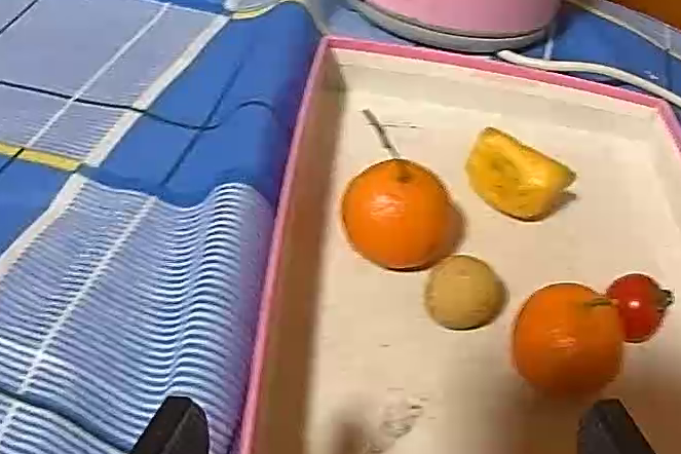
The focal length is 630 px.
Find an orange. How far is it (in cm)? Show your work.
Position in the image: (569, 329)
Endpoints: (567, 282), (567, 394)
Size in the image = 394 - 282 = 112 px
True size ≈ 3.7 cm
Distance from the camera = focal length × true size / size in the image = 630 × 3.7 / 112 = 20.8 cm
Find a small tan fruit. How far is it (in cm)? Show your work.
Position in the image: (460, 292)
Endpoints: (425, 292), (504, 292)
Size in the image = 504 - 425 = 79 px
True size ≈ 2.8 cm
Distance from the camera = focal length × true size / size in the image = 630 × 2.8 / 79 = 22.3 cm
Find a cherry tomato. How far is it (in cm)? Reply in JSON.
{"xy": [638, 297], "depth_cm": 22.2}
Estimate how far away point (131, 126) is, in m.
0.280
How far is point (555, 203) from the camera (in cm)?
28.5
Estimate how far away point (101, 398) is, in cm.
18.3
